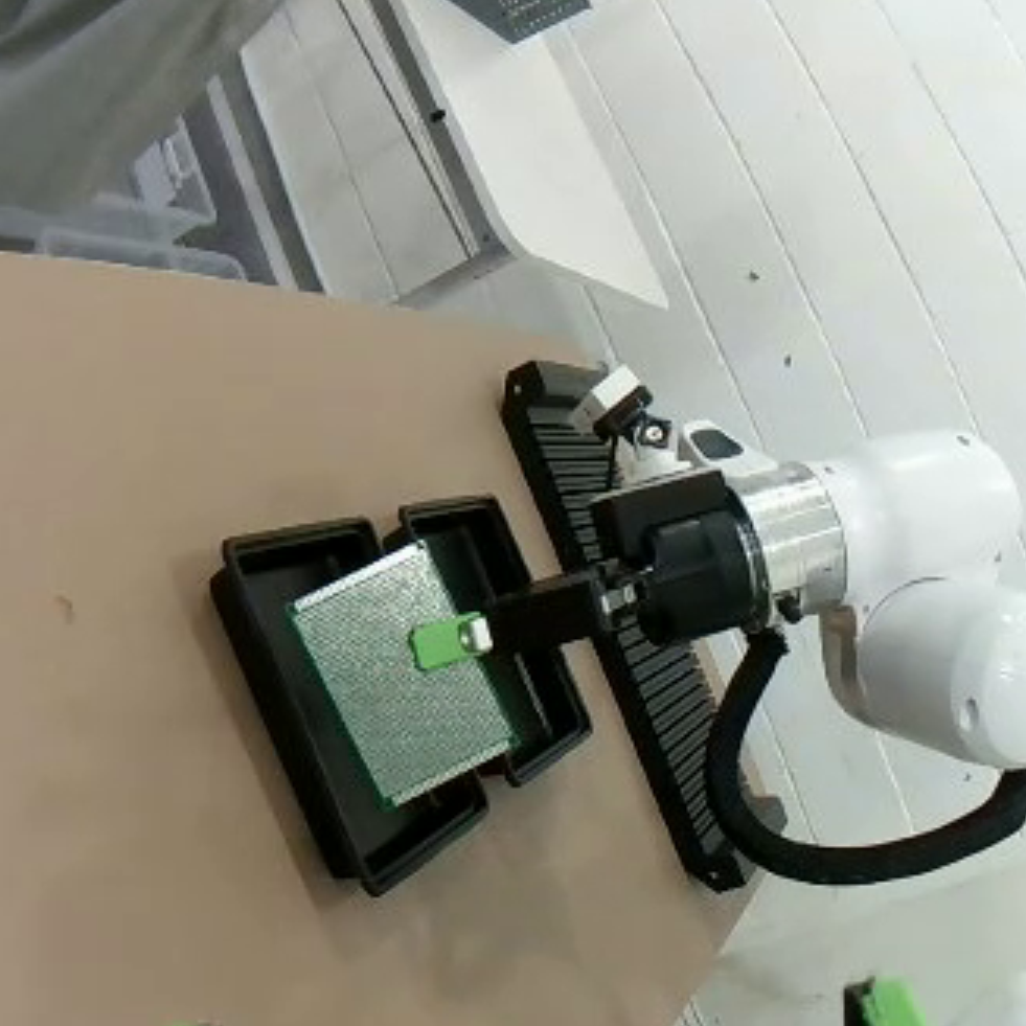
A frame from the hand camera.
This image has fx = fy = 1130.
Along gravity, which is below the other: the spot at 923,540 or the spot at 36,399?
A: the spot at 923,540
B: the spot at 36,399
B
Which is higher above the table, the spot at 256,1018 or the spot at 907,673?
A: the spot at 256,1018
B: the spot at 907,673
B
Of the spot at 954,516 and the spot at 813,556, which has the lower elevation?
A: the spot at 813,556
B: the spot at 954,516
A
